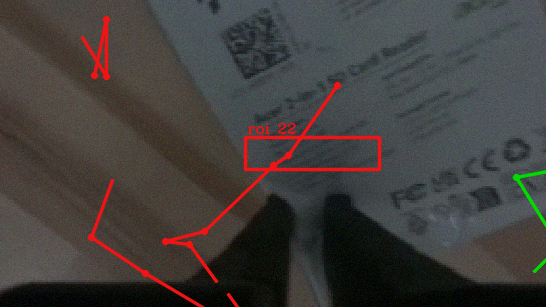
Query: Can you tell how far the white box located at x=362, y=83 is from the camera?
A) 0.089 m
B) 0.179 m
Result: A
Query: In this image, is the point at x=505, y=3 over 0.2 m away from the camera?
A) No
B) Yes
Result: A
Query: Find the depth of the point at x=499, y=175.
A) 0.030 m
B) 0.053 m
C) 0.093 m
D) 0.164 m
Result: C
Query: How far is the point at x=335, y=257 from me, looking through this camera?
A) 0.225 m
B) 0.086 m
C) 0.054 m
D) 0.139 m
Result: B
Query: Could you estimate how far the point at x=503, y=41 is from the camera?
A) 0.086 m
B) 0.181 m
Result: A
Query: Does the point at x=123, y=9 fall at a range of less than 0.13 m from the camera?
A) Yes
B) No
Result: A
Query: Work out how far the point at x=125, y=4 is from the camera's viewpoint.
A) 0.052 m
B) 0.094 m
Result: B
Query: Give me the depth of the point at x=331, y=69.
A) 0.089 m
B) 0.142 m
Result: A
